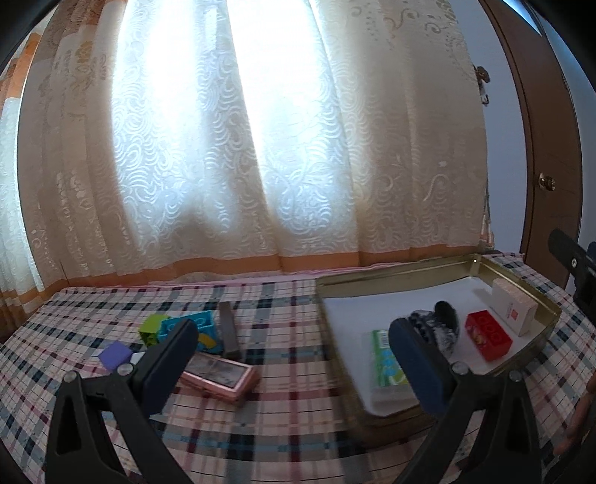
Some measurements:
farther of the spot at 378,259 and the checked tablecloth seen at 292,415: spot at 378,259
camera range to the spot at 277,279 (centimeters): 38
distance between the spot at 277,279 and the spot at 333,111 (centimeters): 29
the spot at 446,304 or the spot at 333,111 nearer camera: spot at 446,304
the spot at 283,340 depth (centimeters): 24
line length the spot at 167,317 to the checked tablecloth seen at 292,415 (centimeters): 19
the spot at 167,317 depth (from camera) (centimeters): 24
